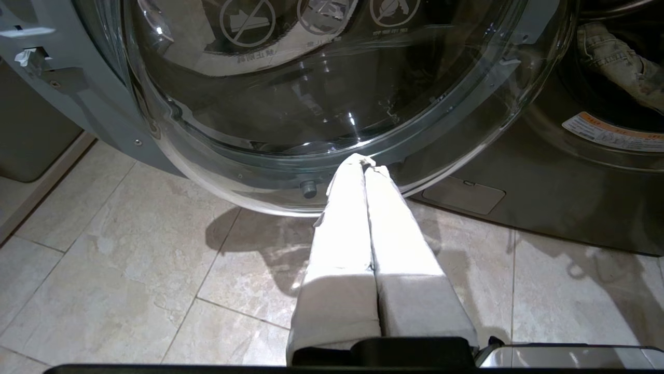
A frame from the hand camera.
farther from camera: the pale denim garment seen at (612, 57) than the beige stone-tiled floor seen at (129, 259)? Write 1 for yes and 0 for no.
0
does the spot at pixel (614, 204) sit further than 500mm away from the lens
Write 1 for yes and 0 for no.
1
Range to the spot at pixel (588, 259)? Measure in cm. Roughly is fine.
77cm
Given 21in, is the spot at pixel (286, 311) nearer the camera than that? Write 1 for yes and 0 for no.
0
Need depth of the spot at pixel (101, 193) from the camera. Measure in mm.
842mm
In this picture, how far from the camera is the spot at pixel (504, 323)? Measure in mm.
704mm
